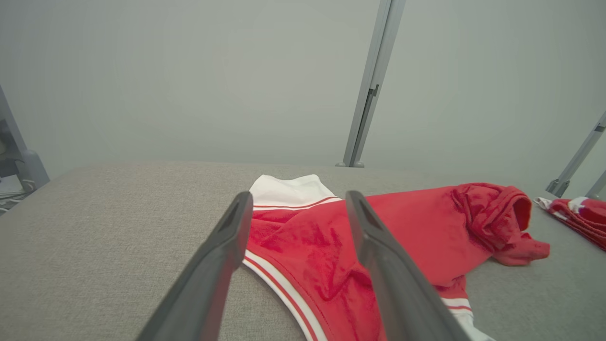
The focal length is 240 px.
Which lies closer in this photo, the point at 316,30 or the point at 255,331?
the point at 255,331

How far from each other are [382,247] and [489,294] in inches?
10.99

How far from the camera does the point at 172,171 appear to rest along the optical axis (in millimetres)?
412

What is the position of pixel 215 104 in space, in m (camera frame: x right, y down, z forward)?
(-0.249, -0.188, 0.679)

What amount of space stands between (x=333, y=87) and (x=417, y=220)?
52.1cm

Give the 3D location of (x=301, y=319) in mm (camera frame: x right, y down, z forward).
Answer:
(-1, 127, 192)

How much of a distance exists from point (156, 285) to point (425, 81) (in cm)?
83.4

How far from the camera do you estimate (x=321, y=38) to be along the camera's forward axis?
639mm

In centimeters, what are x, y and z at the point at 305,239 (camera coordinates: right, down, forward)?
(0.3, 8.0, 26.6)

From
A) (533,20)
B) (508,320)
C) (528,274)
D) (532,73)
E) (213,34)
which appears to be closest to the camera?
(508,320)

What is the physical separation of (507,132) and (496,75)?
0.238m

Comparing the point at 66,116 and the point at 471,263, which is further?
the point at 66,116

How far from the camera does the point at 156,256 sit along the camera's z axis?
0.244 metres

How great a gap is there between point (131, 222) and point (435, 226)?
375mm

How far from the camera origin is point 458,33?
2.228 feet

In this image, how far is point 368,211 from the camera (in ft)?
0.294

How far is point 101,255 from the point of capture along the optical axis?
0.238 m

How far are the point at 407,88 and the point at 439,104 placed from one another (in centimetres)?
13.5

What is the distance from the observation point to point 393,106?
0.765 m

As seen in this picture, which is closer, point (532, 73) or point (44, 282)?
point (44, 282)

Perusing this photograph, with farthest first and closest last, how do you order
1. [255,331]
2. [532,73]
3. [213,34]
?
[532,73], [213,34], [255,331]

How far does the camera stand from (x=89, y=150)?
0.684 m

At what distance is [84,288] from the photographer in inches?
8.07
